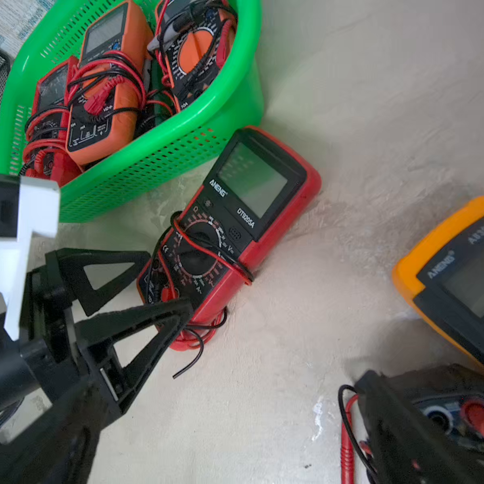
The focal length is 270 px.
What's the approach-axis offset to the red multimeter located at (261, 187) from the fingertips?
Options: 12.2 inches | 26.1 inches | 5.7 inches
5.7 inches
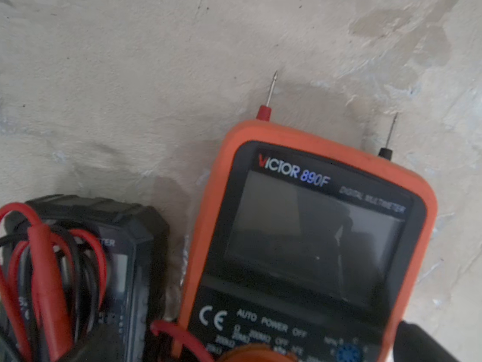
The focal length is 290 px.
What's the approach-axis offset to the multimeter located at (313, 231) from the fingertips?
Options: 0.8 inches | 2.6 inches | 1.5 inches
0.8 inches
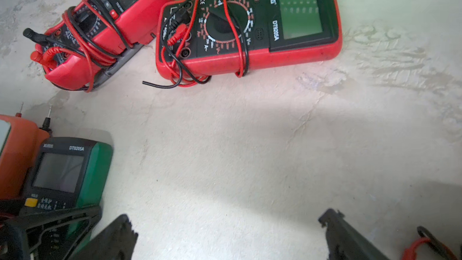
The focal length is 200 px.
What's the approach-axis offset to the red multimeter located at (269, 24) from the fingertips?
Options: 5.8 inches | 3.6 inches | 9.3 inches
5.8 inches
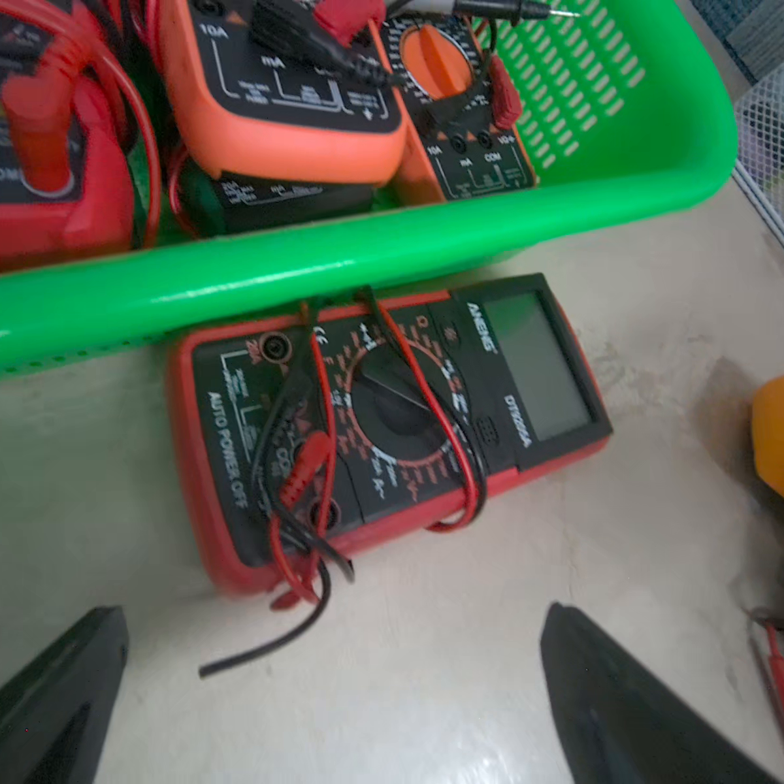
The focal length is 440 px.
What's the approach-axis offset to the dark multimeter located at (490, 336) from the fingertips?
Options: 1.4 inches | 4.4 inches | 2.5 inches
4.4 inches
